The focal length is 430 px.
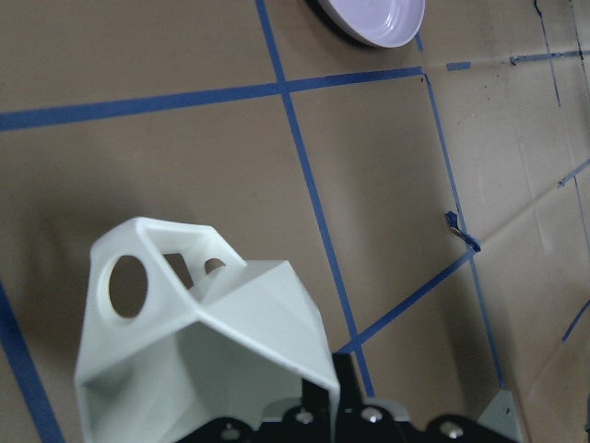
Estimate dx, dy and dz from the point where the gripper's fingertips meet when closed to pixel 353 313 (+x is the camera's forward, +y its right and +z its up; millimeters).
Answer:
(234, 39, -27)

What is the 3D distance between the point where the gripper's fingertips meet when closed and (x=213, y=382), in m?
0.077

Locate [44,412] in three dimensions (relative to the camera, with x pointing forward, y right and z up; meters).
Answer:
(0.227, -0.136, -0.102)

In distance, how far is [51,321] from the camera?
233 millimetres

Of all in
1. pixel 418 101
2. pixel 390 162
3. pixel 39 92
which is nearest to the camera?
pixel 39 92

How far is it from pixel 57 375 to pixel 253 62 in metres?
0.258

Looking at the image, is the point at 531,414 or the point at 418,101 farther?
the point at 531,414

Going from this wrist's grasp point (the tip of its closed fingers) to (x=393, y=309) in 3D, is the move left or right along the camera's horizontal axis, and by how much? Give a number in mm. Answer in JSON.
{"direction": "right", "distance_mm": 84}

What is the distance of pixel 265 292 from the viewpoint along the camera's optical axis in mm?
184

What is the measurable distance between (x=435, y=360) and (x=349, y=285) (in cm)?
16.3

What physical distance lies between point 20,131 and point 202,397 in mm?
173

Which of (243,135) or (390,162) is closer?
(243,135)

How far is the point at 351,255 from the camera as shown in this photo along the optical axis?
0.400m

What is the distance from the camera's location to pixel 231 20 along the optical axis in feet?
1.093

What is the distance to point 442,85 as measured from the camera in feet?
1.777

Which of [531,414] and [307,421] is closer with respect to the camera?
[307,421]

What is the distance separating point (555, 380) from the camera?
2.295 feet

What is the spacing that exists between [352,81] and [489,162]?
296mm

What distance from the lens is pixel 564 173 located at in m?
0.824

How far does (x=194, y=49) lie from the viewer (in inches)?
12.16

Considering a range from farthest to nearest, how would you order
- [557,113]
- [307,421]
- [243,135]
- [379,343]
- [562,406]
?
[557,113], [562,406], [379,343], [243,135], [307,421]

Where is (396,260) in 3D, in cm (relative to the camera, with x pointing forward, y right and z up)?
(44.5, 10.2, -4.2)

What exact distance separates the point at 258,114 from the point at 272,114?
0.047 ft

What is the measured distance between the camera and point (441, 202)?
514mm

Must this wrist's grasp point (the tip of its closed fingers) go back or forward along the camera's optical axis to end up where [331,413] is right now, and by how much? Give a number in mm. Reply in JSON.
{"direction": "back", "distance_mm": 41}

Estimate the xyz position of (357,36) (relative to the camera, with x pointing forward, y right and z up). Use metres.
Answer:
(0.406, 0.055, 0.175)

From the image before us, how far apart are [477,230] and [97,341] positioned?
0.516m
